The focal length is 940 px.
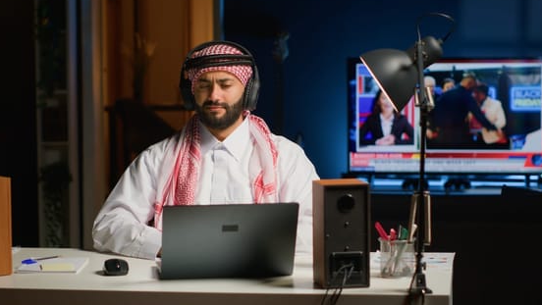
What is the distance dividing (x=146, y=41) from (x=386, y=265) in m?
5.64

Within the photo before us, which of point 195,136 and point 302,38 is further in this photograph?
point 302,38

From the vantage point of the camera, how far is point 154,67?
27.1 ft

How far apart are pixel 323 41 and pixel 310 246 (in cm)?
371

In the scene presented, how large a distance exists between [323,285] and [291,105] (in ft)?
14.1

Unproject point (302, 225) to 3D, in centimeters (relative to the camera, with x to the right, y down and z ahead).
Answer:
(11, 24, 312)

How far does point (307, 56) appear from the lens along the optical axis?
6.61 meters

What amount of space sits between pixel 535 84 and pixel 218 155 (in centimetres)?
362

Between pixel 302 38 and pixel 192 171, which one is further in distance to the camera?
pixel 302 38

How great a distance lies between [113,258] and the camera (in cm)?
279

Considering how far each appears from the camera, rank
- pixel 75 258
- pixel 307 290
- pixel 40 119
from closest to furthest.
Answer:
1. pixel 307 290
2. pixel 75 258
3. pixel 40 119

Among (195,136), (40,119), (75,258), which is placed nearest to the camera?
(75,258)

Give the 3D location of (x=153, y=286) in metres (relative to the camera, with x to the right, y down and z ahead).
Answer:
(-0.31, 0.35, 2.46)

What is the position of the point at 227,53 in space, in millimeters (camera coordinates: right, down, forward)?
(-154, -350, 3325)

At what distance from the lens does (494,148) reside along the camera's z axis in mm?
6469

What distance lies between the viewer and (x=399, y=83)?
8.23ft

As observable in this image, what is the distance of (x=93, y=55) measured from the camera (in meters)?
6.21

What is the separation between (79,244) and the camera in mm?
6183

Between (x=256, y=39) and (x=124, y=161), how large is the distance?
164 cm

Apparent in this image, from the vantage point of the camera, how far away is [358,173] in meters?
6.50

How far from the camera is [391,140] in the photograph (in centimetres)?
643

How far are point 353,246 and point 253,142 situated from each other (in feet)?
3.67

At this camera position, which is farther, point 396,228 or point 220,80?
point 396,228
